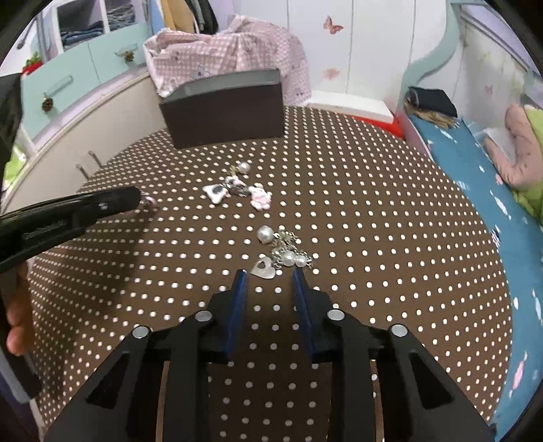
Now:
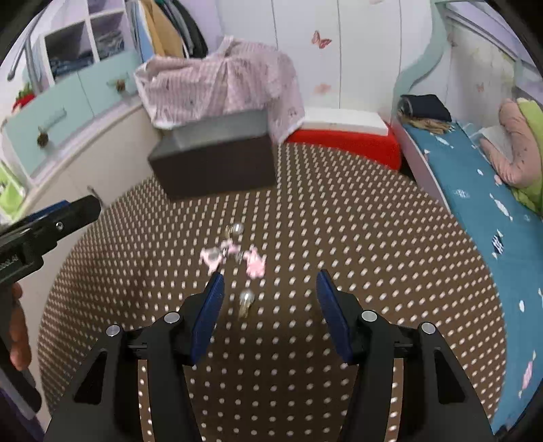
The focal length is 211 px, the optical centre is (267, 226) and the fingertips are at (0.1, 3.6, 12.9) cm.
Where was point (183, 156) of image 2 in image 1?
[191, 100]
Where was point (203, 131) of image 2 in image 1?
[212, 82]
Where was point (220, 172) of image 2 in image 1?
[230, 118]
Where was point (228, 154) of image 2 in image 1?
[241, 101]
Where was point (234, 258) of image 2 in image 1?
[238, 194]
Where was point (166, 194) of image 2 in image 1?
[172, 143]
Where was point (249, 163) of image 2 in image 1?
[260, 111]
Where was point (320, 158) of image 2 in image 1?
[329, 122]
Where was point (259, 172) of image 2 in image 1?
[268, 119]
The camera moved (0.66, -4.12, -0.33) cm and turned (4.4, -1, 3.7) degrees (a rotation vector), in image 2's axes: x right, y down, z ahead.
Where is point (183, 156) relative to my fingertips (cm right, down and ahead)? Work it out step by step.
Match in image 1: (191, 100)
Lens distortion: too large to triangulate
Estimated depth ≈ 20.3 cm
Right of the camera ≈ -9.0 cm
Down from the camera ≈ -7.5 cm
Offset = (right, down, depth) - fingertips = (-9.0, -7.5, 20.3) - (0.1, 3.6, 12.9) = (-9.1, -11.1, 7.4) cm
Would closing now pinch that exact spot? no
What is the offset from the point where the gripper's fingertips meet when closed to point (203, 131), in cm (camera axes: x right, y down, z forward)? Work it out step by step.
Match in image 1: (212, 82)
Lens distortion: too large to triangulate
Estimated depth ≈ 22.7 cm
Right of the camera ≈ -7.8 cm
Down from the camera ≈ -11.5 cm
Offset = (right, down, depth) - fingertips = (-7.8, -11.5, 22.7) - (0.1, 3.6, 12.9) = (-7.9, -15.1, 9.8) cm
Would closing now pinch that exact spot? no
